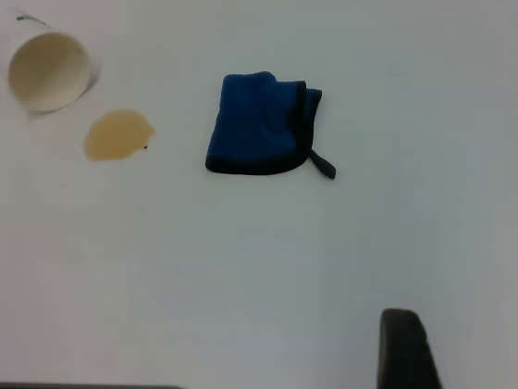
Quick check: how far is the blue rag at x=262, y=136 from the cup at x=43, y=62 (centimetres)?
about 25.1 centimetres
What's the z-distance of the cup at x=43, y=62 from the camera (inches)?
about 24.0 inches
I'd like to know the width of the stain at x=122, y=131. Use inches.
about 2.8 inches
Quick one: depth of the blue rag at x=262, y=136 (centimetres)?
about 58.0 centimetres
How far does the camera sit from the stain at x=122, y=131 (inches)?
about 23.7 inches
